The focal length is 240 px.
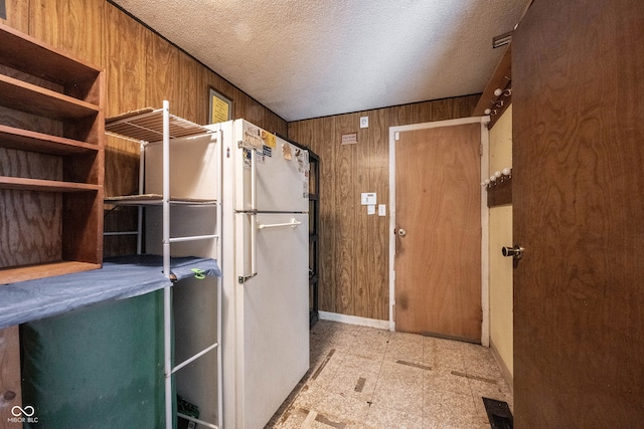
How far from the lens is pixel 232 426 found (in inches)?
46.1

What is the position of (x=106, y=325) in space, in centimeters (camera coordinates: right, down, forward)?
(-70, 36, 78)

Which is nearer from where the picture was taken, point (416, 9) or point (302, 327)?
point (416, 9)

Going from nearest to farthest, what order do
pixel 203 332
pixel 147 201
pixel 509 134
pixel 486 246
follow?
pixel 147 201 → pixel 203 332 → pixel 509 134 → pixel 486 246

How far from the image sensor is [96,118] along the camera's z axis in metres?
1.02

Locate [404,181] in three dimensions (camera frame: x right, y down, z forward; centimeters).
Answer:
(83, -34, 243)

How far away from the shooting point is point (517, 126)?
1023mm

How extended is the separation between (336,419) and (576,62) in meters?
1.88

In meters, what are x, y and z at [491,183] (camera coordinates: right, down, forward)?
(1.41, -0.26, 2.00)

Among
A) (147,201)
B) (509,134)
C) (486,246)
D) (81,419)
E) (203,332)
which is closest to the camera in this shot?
(81,419)

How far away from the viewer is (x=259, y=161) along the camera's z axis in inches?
49.3

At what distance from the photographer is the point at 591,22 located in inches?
25.6

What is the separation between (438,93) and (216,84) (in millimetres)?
1936

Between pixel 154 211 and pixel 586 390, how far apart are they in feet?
6.27

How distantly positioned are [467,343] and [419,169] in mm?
1686

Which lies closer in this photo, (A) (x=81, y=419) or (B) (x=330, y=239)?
(A) (x=81, y=419)

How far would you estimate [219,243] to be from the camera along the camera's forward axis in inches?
46.1

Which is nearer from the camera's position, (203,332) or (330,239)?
(203,332)

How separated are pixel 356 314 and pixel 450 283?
39.6 inches

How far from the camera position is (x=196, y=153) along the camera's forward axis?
125 cm

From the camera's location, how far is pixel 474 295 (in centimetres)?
222

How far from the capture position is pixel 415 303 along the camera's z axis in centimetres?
240

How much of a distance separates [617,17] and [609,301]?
27.3 inches
